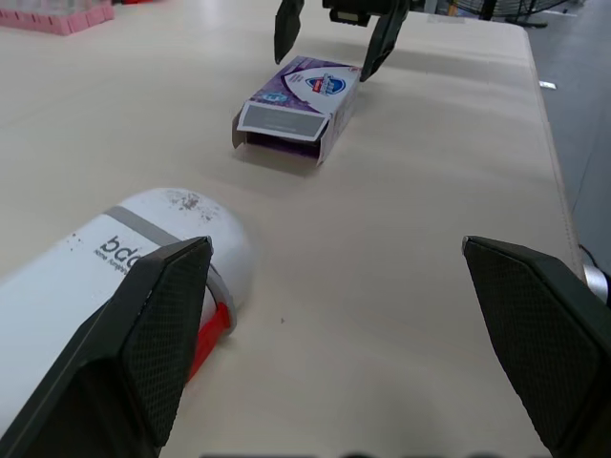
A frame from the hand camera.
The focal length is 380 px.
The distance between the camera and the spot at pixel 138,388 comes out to 6.1 centimetres.
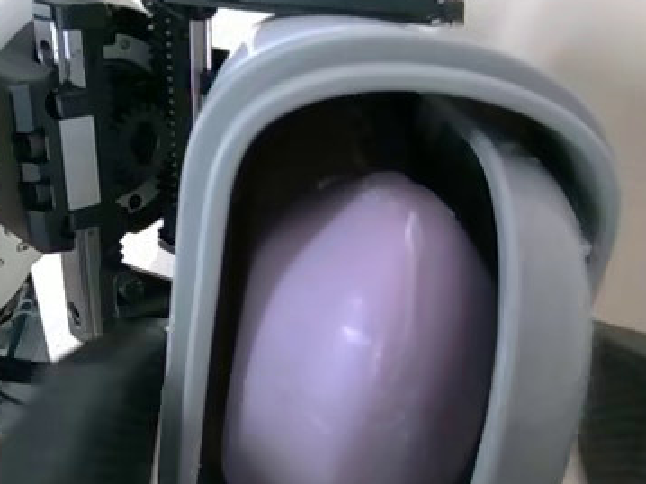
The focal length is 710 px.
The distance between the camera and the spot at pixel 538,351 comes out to 6.2 centimetres.
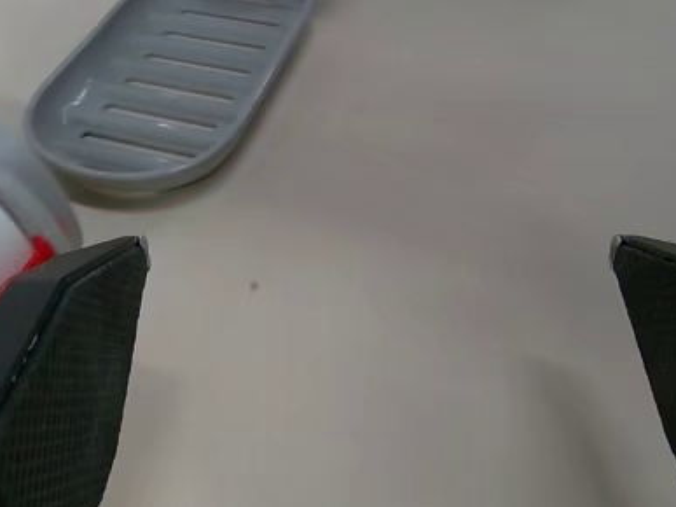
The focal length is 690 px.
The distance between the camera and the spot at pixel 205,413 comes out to 10.9 centimetres.
